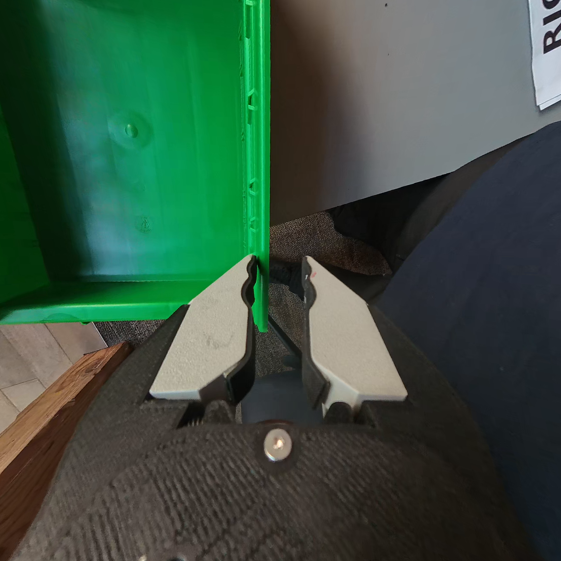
**Question:** Is it the case that pixel x=548, y=319 is closer to the camera than pixel x=204, y=86?
**Answer:** yes

**Question:** how far away is pixel x=342, y=12 from the camera in this shot
A rough figure will do.
**Answer:** 0.19 m

**Question:** camera to pixel x=295, y=245 distance pls
A rough figure will do.
**Answer:** 0.95 m

**Question:** Please tell me the depth of pixel x=497, y=238 as seen from the camera. A rough figure will do.
**Answer:** 0.16 m

